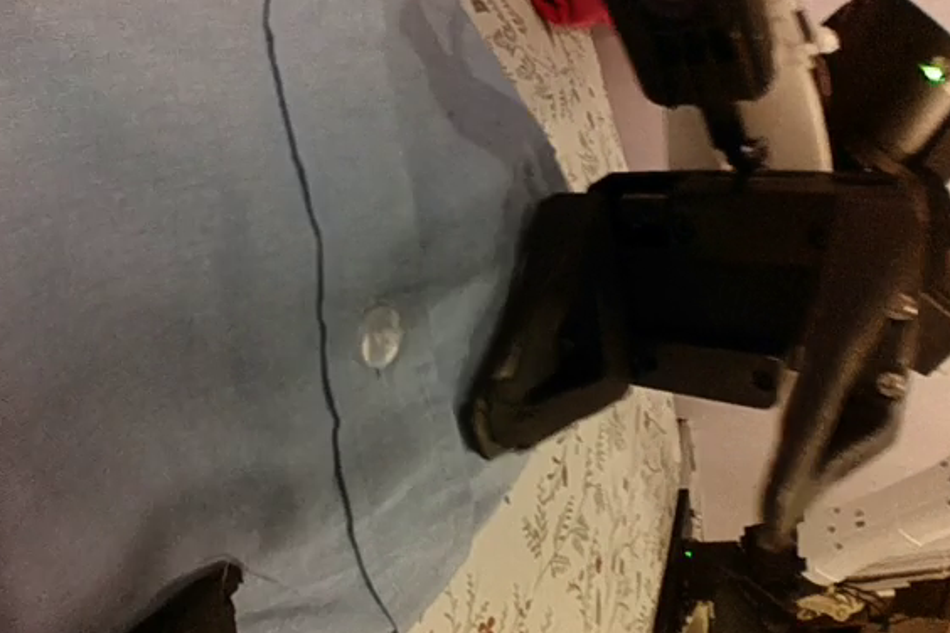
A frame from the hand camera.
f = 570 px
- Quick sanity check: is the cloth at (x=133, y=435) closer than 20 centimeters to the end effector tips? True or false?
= True
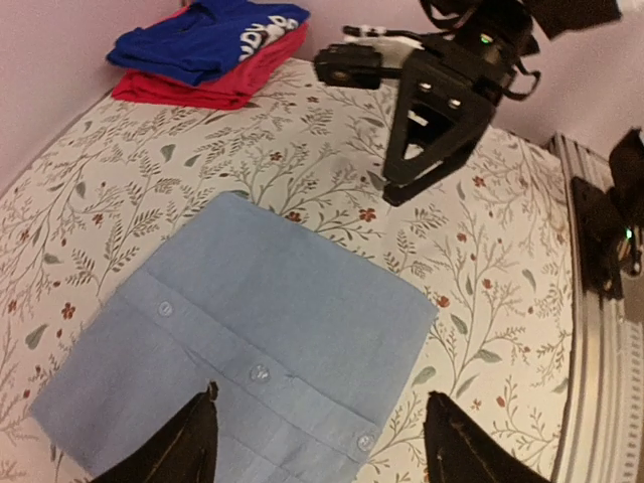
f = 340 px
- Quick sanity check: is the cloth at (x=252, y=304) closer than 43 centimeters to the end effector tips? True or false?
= True
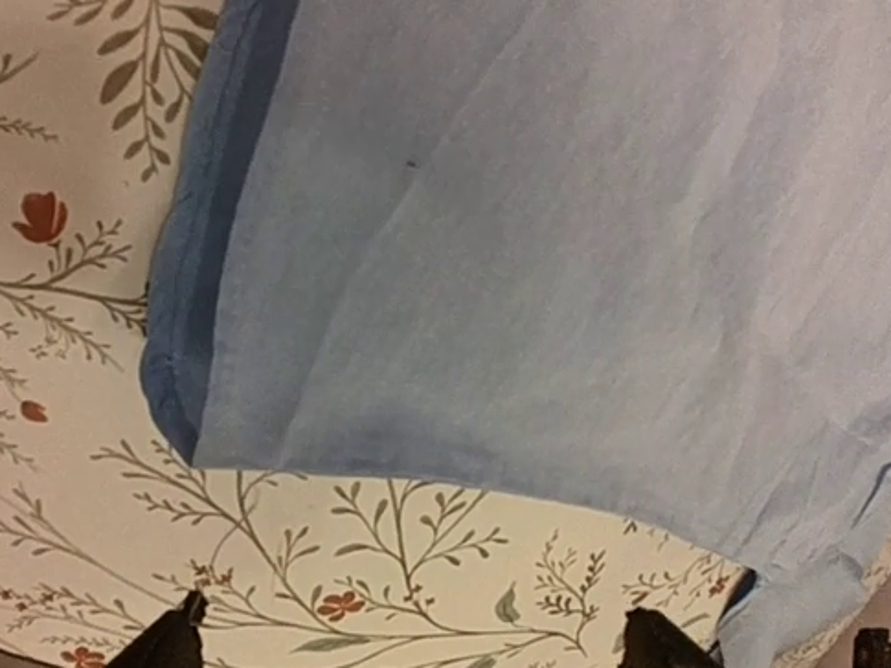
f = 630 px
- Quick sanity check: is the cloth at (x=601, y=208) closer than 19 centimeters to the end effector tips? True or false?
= True
